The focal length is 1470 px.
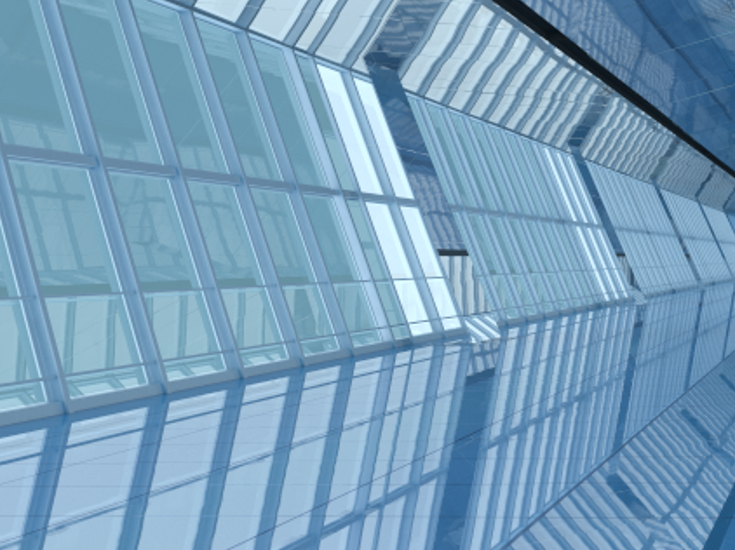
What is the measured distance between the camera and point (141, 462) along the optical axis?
29.6 ft

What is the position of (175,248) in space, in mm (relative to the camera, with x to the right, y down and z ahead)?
(-4598, -644, 36518)

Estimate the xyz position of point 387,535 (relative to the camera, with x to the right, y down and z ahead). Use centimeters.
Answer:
(6, 92, 611)

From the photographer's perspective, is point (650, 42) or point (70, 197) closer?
point (650, 42)

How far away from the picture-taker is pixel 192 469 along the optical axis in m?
8.55

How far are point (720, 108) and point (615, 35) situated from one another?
37.3 feet

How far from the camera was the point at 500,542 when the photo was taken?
5848 mm

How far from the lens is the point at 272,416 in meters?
11.7

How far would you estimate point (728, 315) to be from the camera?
29.0 meters

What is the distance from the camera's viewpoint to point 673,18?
717 inches

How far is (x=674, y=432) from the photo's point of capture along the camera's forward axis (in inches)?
366

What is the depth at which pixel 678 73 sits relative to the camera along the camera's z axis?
2307 centimetres

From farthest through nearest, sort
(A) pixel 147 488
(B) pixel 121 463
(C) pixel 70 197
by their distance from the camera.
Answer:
(C) pixel 70 197 > (B) pixel 121 463 > (A) pixel 147 488

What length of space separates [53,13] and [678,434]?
862 cm

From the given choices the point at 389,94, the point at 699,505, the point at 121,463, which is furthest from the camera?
the point at 389,94

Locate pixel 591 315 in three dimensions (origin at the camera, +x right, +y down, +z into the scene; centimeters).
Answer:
(472, 70, 3347)

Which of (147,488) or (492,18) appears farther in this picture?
(492,18)

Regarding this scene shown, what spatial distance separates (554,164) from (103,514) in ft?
116

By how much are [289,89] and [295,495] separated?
34.9 m

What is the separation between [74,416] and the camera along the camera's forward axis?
12.6 m

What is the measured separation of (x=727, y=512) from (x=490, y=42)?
515 inches

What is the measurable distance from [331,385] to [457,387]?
1538mm

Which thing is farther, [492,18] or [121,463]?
[492,18]
